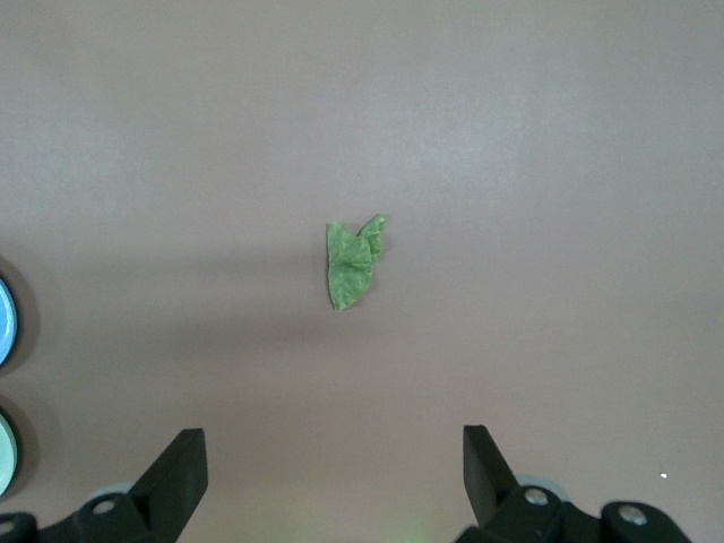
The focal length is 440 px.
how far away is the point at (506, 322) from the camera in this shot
0.604 m, roughly.
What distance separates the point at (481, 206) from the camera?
Maybe 0.577 m.
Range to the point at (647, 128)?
Around 0.557 m.
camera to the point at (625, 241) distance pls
Looks like 0.583 m.
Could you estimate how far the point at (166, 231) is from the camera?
Close to 0.585 m.
